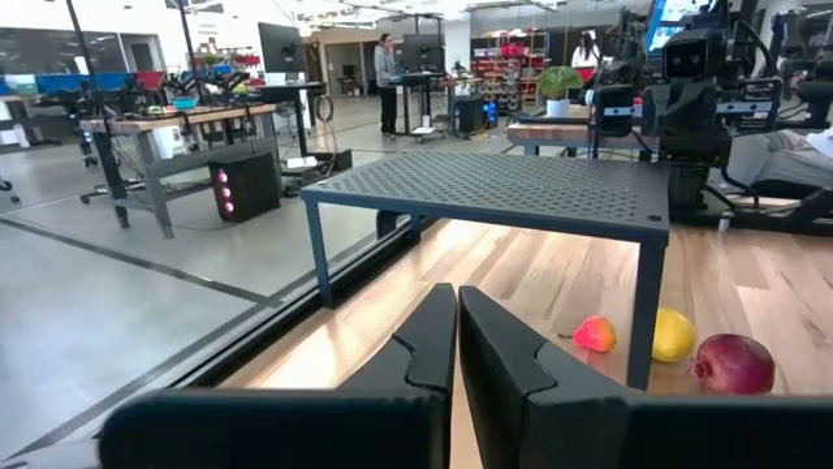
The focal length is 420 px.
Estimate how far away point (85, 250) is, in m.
2.42
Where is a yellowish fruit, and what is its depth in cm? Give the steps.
Pixel: (674, 338)
Opposite edges: (671, 361), (677, 312)
Size in pixels = sqrt((677 - 671)^2 + (361 - 312)^2) = 49 px
True size ≈ 4.3 cm
Distance = focal length * true size / size in pixels = 420 * 4.3 / 49 = 36.9 cm
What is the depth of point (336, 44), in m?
4.04
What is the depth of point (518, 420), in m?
0.06
